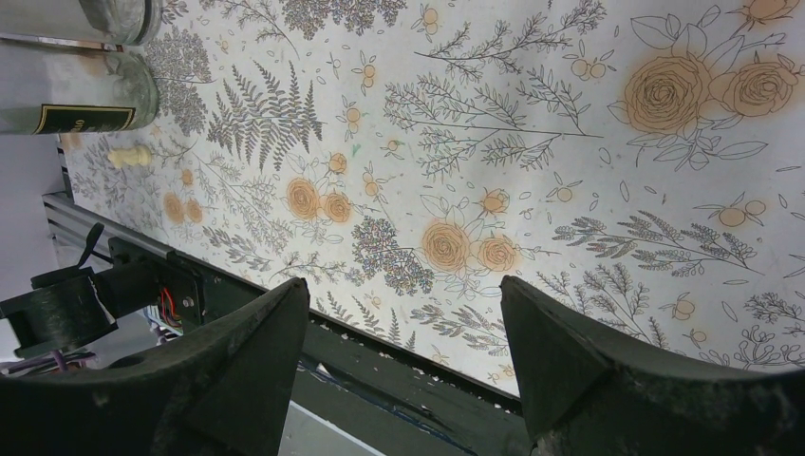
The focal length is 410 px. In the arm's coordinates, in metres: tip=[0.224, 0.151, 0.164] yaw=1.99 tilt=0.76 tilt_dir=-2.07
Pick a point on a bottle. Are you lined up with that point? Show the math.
Bottle: at (74, 89)
Spot straight below the gripper: (522, 199)
Offset right in the picture ≈ -0.393 m
Offset up in the picture ≈ 0.080 m
Picture right, in the arm's axes = (cos(yaw), sin(yaw)) = (cos(1.99), sin(1.99)) = (-0.407, 0.913)
Picture up, in the arm's axes = (-sin(yaw), cos(yaw)) = (-0.913, -0.407)
Move = offset right × picture right + offset up × picture up = -0.393 × (-0.407, 0.913) + 0.080 × (-0.913, -0.407) = (0.087, -0.391) m
New position = tip + move = (0.224, 0.151) + (0.087, -0.391) = (0.311, -0.240) m
Distance to move = √(0.087² + (-0.391)²) = 0.401 m
Lined up (within 0.02 m)? 0.401 ≥ 0.02, so no
